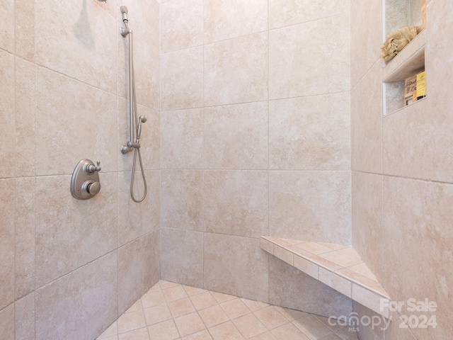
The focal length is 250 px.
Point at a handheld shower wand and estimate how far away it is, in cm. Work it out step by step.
Position in the image: (132, 113)
Endpoints: (124, 6), (139, 201)
Span in the image = sqrt((139 - 124)^2 + (201 - 6)^2) = 196 px
Physical span ≈ 113.1 cm
Depth = focal length * physical span / span in the image = 250 * 113.1 / 196 = 144.3 cm
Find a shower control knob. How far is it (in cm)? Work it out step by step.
Position in the image: (85, 180)
Endpoints: (81, 199), (90, 160)
Span in the image = sqrt((90 - 81)^2 + (199 - 160)^2) = 40 px
Physical span ≈ 18.9 cm
Depth = focal length * physical span / span in the image = 250 * 18.9 / 40 = 118.1 cm
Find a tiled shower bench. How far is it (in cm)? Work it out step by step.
Position in the image: (333, 268)
Endpoints: (262, 236), (389, 298)
Span in the image = sqrt((389 - 262)^2 + (298 - 236)^2) = 141 px
Physical span ≈ 66.9 cm
Depth = focal length * physical span / span in the image = 250 * 66.9 / 141 = 118.6 cm
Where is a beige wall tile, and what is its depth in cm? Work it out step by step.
Position in the image: (25, 235)
Endpoints: (25, 295), (26, 177)
Span in the image = sqrt((26 - 25)^2 + (295 - 177)^2) = 118 px
Physical span ≈ 46.0 cm
Depth = focal length * physical span / span in the image = 250 * 46.0 / 118 = 97.5 cm
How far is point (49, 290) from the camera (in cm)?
106.9
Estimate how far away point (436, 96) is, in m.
0.71
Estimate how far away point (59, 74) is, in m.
1.11
